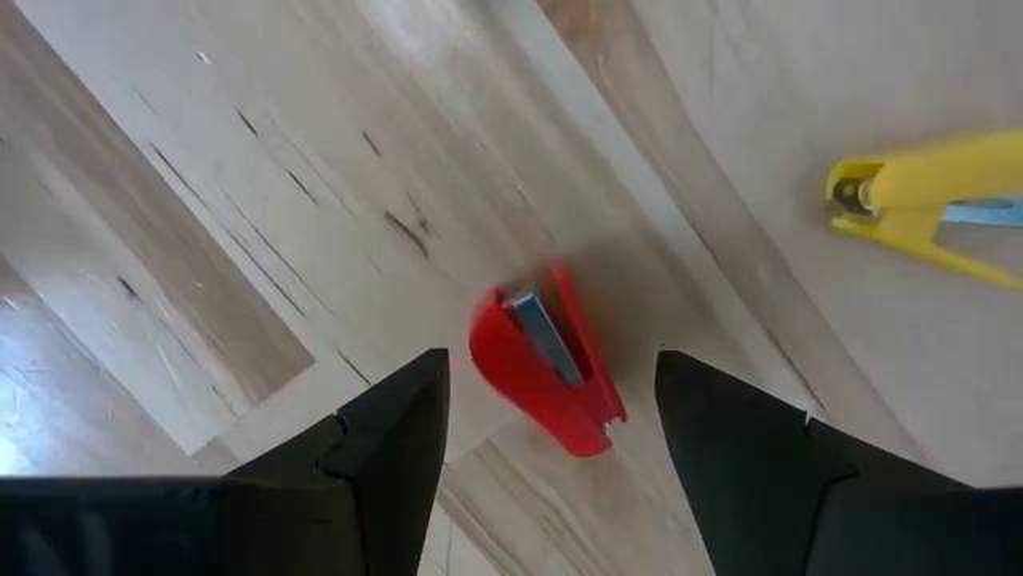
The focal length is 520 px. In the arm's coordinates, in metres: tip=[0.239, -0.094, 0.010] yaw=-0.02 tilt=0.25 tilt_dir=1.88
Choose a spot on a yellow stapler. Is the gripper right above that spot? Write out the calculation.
Yellow stapler: at (900, 192)
Spot straight below the gripper: (563, 382)
Gap right in the picture: about 0.062 m
Gap up in the picture: about 0.039 m
Picture right, in the arm's axes = (cos(yaw), sin(yaw)) = (cos(-0.02), sin(-0.02)) = (1.000, -0.020)
Picture up, in the arm's axes = (-sin(yaw), cos(yaw)) = (0.020, 1.000)
Move = gap right * picture right + gap up * picture up = 0.062 * (1.000, -0.020) + 0.039 * (0.020, 1.000) = (0.063, 0.038) m
Target = tip + move = (0.239, -0.094) + (0.063, 0.038) = (0.302, -0.056) m
Length of the move = sqrt(0.063^2 + 0.038^2) = 0.074 m
Lined up (within 0.02 m)? 0.074 >= 0.02, so no
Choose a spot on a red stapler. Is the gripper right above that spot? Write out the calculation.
Red stapler: at (534, 352)
Spot straight below the gripper: (563, 382)
Gap right in the picture: about -0.006 m
Gap up in the picture: about 0.007 m
Picture right, in the arm's axes = (cos(yaw), sin(yaw)) = (cos(-0.02), sin(-0.02)) = (1.000, -0.020)
Picture up, in the arm's axes = (-sin(yaw), cos(yaw)) = (0.020, 1.000)
Move = gap right * picture right + gap up * picture up = -0.006 * (1.000, -0.020) + 0.007 * (0.020, 1.000) = (-0.006, 0.007) m
Target = tip + move = (0.239, -0.094) + (-0.006, 0.007) = (0.233, -0.087) m
Length of the move = sqrt((-0.006)^2 + 0.007^2) = 0.009 m
Lined up (within 0.02 m)? 0.009 < 0.02, so yes
